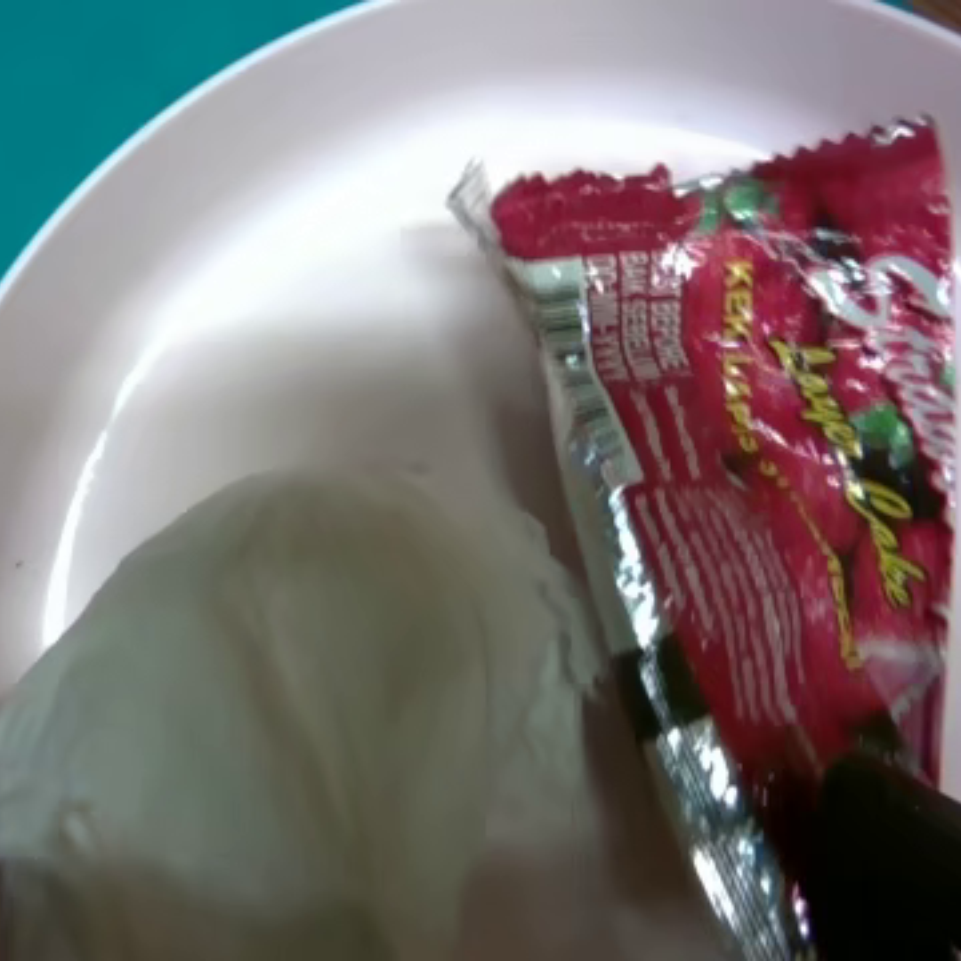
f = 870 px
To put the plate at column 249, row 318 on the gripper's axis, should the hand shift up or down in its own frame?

up

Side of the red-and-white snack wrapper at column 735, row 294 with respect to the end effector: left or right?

right

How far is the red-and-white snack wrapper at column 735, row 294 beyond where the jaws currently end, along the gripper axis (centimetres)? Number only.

3.0

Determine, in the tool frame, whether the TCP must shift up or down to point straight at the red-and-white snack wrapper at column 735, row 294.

up

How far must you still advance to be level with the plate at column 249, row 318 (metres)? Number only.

0.045

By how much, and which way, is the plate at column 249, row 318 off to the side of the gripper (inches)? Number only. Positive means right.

-0.8

